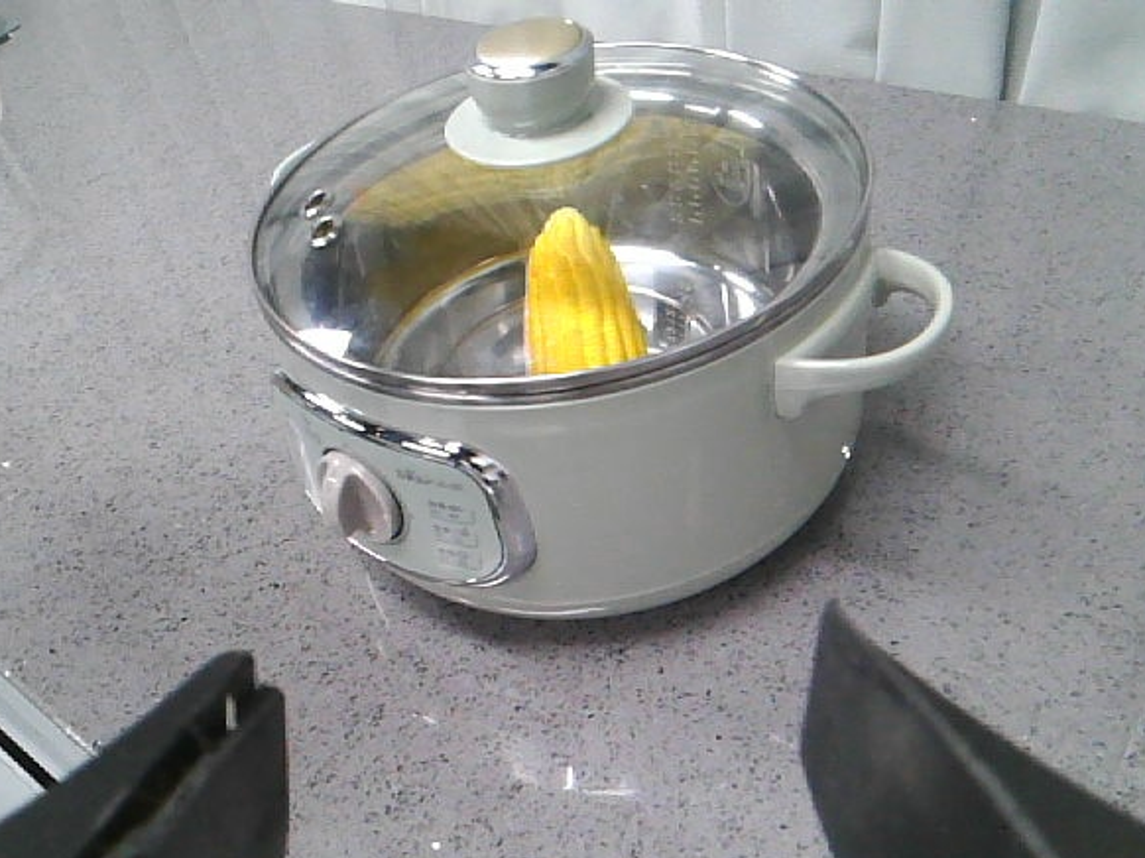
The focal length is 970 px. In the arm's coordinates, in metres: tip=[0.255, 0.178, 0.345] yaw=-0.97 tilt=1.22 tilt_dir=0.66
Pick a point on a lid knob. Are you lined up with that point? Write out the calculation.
Lid knob: at (532, 73)
Where the gripper would land if lowered vertically: below the picture
Gap right in the picture: about -0.002 m
Gap up in the picture: about 0.264 m
Picture right, in the arm's axes = (cos(yaw), sin(yaw)) = (cos(-0.97), sin(-0.97)) = (0.565, -0.825)
Picture up, in the arm's axes = (-sin(yaw), cos(yaw)) = (0.825, 0.565)
Move = gap right * picture right + gap up * picture up = -0.002 * (0.565, -0.825) + 0.264 * (0.825, 0.565) = (0.217, 0.151) m
New position = tip + move = (0.255, 0.178) + (0.217, 0.151) = (0.472, 0.329) m
Length of the move = sqrt(0.217^2 + 0.151^2) = 0.264 m
Lined up (within 0.02 m)? 0.264 >= 0.02, so no
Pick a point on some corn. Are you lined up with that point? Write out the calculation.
Corn: at (585, 325)
Where the gripper would land if lowered vertically: below the picture
Gap right in the picture: about 0.003 m
Gap up in the picture: about 0.260 m
Picture right, in the arm's axes = (cos(yaw), sin(yaw)) = (cos(-0.97), sin(-0.97)) = (0.565, -0.825)
Picture up, in the arm's axes = (-sin(yaw), cos(yaw)) = (0.825, 0.565)
Move = gap right * picture right + gap up * picture up = 0.003 * (0.565, -0.825) + 0.260 * (0.825, 0.565) = (0.216, 0.144) m
New position = tip + move = (0.255, 0.178) + (0.216, 0.144) = (0.471, 0.322) m
Length of the move = sqrt(0.216^2 + 0.144^2) = 0.260 m
Lined up (within 0.02 m)? 0.260 >= 0.02, so no
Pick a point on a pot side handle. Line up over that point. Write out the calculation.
Pot side handle: at (807, 378)
Where the gripper would land if lowered vertically: below the picture
Gap right in the picture: about 0.073 m
Gap up in the picture: about 0.183 m
Picture right, in the arm's axes = (cos(yaw), sin(yaw)) = (cos(-0.97), sin(-0.97)) = (0.565, -0.825)
Picture up, in the arm's axes = (-sin(yaw), cos(yaw)) = (0.825, 0.565)
Move = gap right * picture right + gap up * picture up = 0.073 * (0.565, -0.825) + 0.183 * (0.825, 0.565) = (0.192, 0.043) m
New position = tip + move = (0.255, 0.178) + (0.192, 0.043) = (0.447, 0.221) m
Length of the move = sqrt(0.192^2 + 0.043^2) = 0.197 m
Lined up before the move (within 0.02 m)? 0.197 >= 0.02, so no
